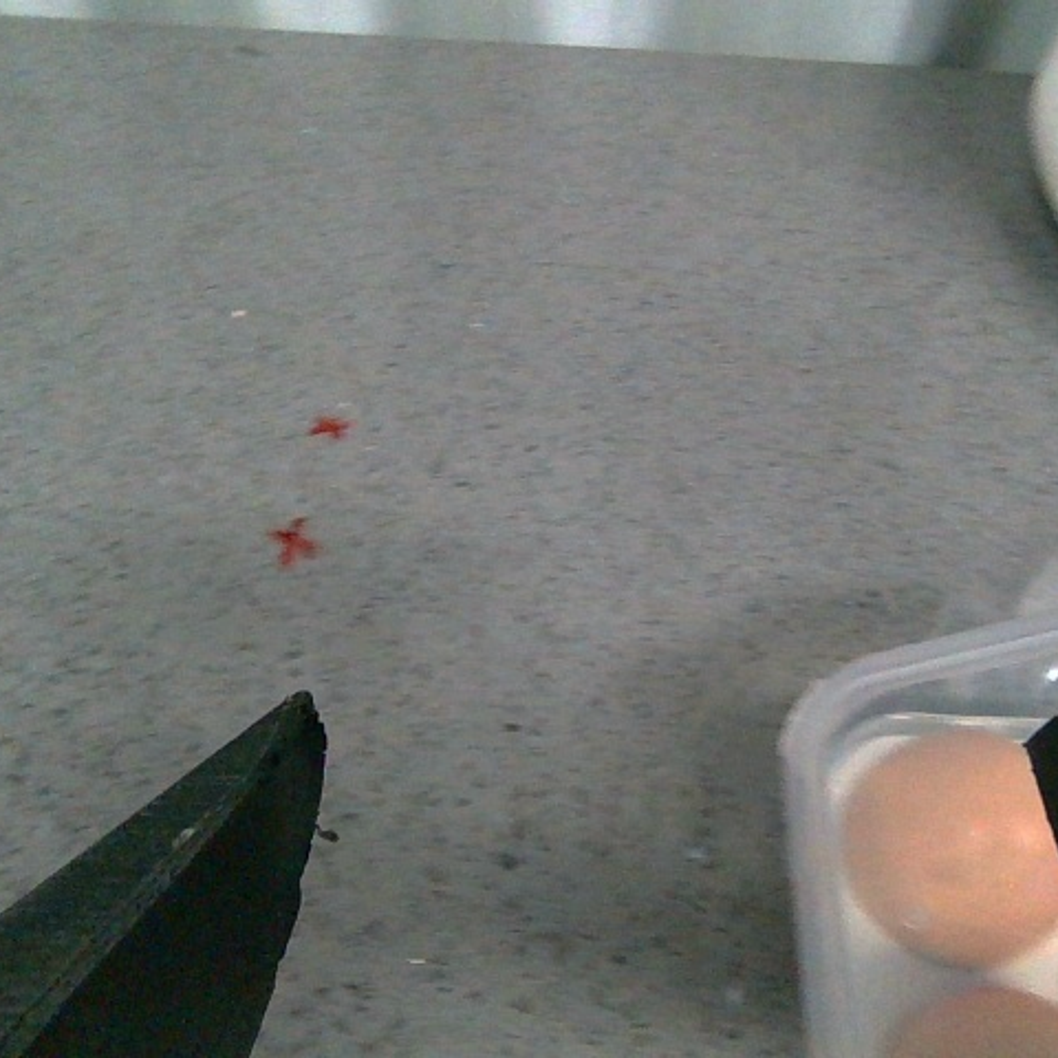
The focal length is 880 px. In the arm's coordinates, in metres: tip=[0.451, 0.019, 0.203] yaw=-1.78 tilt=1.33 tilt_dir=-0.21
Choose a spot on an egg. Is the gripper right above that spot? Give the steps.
Egg: pixel (953, 869)
Where the gripper would land: (641, 1037)
Offset right in the picture ≈ 0.051 m
Offset up in the picture ≈ 0.010 m
Picture right, in the arm's axes = (cos(yaw), sin(yaw)) = (cos(-1.78), sin(-1.78)) = (-0.208, -0.978)
Picture up, in the arm's axes = (-sin(yaw), cos(yaw)) = (0.978, -0.208)
Move = offset right × picture right + offset up × picture up = 0.051 × (-0.208, -0.978) + 0.010 × (0.978, -0.208) = (-0.001, -0.052) m
Target = tip + move = (0.451, 0.019) + (-0.001, -0.052) = (0.450, -0.033) m
Length of the move = √((-0.001)² + (-0.052)²) = 0.052 m
Lined up (within 0.02 m)? 0.052 ≥ 0.02, so no
